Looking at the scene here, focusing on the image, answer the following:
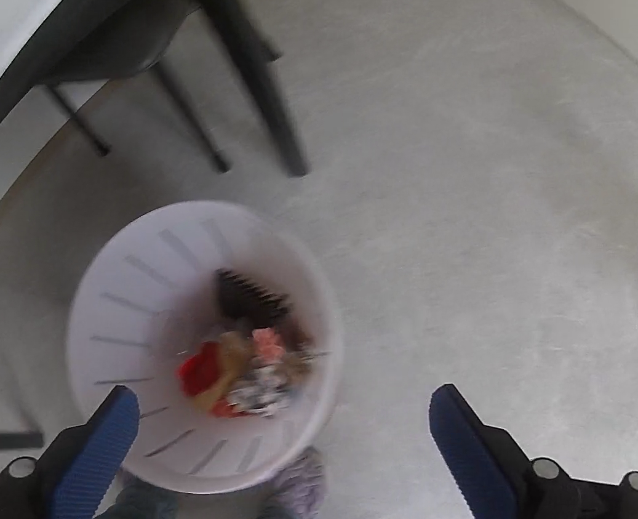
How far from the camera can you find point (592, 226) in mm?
828

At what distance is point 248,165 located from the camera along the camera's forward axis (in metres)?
0.939

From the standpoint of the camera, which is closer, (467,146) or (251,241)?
(251,241)

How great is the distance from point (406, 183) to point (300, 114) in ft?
1.118

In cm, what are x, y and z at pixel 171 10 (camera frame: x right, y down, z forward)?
(-26.3, -47.9, 56.7)

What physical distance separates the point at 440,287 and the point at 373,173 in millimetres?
314

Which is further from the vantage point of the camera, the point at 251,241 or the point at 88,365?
the point at 251,241

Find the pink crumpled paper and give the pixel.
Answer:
[269, 340]

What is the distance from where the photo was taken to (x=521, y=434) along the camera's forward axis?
2.315 feet

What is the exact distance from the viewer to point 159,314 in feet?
1.399

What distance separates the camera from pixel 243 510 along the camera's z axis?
2.297 ft

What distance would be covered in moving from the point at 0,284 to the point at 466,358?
1.362m

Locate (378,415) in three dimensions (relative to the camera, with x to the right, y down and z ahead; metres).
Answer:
(0.130, 0.325, 0.748)

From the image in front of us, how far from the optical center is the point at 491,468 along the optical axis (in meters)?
0.075

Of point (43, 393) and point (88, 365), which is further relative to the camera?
point (43, 393)

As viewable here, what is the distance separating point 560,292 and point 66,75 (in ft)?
3.815

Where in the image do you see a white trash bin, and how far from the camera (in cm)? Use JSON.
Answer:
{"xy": [136, 313], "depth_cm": 38.7}

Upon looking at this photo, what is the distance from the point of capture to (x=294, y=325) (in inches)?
18.63

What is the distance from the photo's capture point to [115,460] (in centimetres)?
8.8
